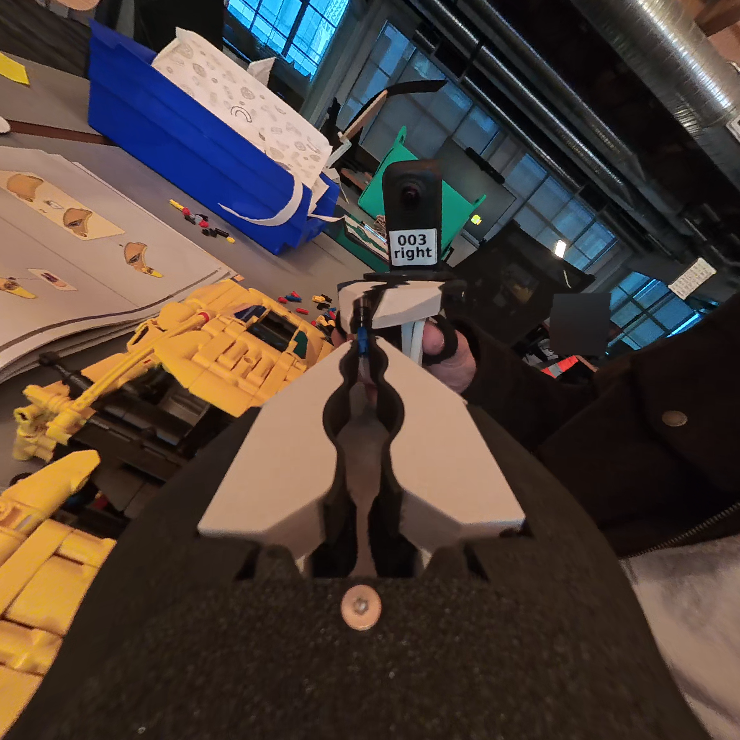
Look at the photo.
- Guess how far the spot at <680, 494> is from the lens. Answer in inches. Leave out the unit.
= 10.3
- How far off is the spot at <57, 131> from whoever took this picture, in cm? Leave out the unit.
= 35.9
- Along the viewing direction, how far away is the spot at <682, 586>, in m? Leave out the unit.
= 0.247
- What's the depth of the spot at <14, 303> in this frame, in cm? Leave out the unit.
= 16.1
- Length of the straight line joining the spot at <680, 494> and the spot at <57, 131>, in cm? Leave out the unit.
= 67.8
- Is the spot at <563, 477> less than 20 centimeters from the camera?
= No.
